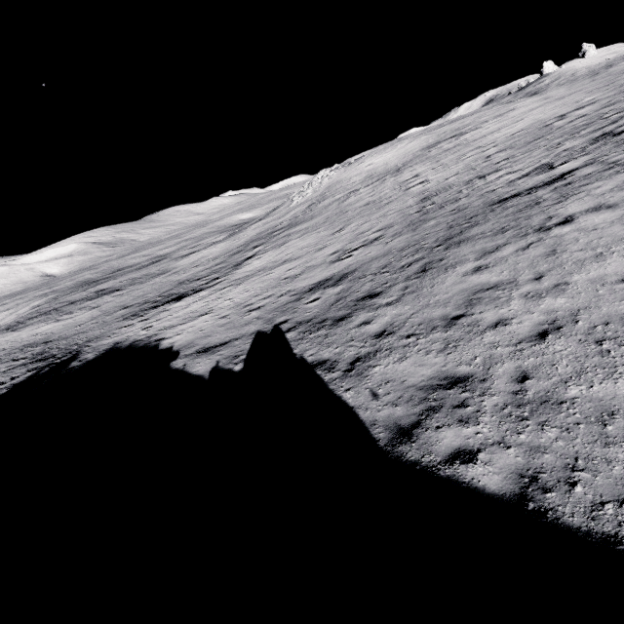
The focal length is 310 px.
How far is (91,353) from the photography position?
19609 mm

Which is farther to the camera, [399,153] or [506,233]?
[399,153]

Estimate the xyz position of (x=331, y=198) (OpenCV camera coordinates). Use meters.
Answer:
(2.29, -12.99, 35.69)

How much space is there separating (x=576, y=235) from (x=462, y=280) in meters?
3.62

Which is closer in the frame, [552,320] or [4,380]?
[552,320]

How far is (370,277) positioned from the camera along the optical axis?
1394 centimetres

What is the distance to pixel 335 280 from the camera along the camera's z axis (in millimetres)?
15305

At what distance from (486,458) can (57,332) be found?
3557cm

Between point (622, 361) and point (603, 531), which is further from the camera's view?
point (622, 361)

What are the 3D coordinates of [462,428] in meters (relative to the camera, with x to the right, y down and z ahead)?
(2.89, 2.23, 5.98)

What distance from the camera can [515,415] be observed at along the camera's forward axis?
229 inches

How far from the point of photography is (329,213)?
3012 centimetres

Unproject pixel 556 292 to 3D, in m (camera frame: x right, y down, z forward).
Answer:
(6.42, -0.50, 8.20)

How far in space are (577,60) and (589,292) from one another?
8954cm

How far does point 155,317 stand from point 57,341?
10.4 meters

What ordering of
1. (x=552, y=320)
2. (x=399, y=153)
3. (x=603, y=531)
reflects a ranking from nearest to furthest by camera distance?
(x=603, y=531) → (x=552, y=320) → (x=399, y=153)

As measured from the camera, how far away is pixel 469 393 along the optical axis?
263 inches

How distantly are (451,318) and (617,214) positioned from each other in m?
6.54

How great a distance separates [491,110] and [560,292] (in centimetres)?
4514

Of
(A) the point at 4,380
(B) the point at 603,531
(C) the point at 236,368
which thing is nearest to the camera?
(B) the point at 603,531

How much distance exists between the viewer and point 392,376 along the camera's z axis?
8.03 meters

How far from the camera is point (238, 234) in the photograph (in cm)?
4550

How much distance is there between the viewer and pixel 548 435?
208 inches
